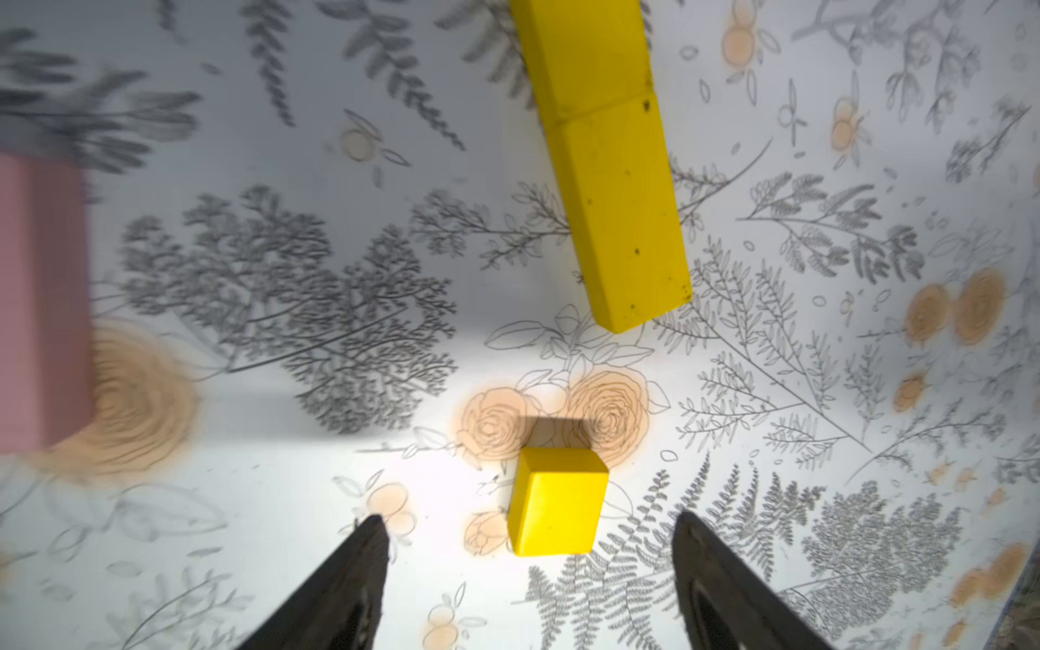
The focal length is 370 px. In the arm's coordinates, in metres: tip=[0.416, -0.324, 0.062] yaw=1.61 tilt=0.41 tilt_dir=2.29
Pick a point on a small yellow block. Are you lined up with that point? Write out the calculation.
Small yellow block: pixel (561, 477)
Where the gripper would land: (492, 455)
Error right in the picture: about 0.020 m
Error up in the picture: about -0.004 m
Picture right, in the arm's axes = (cos(yaw), sin(yaw)) = (cos(1.61), sin(1.61)) = (-0.039, 0.999)
Picture up, in the arm's axes = (-sin(yaw), cos(yaw)) = (-0.999, -0.039)
Move = error right * picture right + error up * picture up = 0.020 * (-0.039, 0.999) + (-0.004) * (-0.999, -0.039) = (0.003, 0.020) m
Goal = tip + move = (0.416, -0.324) + (0.003, 0.020) = (0.419, -0.304) m
Length of the move = sqrt(0.003^2 + 0.020^2) = 0.02022 m
Lined up (within 0.02 m)? 0.02022 >= 0.02, so no
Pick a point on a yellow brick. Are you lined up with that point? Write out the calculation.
Yellow brick: pixel (608, 152)
Where the gripper would land: (492, 455)
Error right in the picture: about 0.031 m
Error up in the picture: about 0.091 m
Picture right, in the arm's axes = (cos(yaw), sin(yaw)) = (cos(1.61), sin(1.61)) = (-0.039, 0.999)
Picture up, in the arm's axes = (-sin(yaw), cos(yaw)) = (-0.999, -0.039)
Move = error right * picture right + error up * picture up = 0.031 * (-0.039, 0.999) + 0.091 * (-0.999, -0.039) = (-0.092, 0.027) m
Goal = tip + move = (0.416, -0.324) + (-0.092, 0.027) = (0.324, -0.297) m
Length of the move = sqrt((-0.092)^2 + 0.027^2) = 0.096 m
Lined up (within 0.02 m)? 0.096 >= 0.02, so no
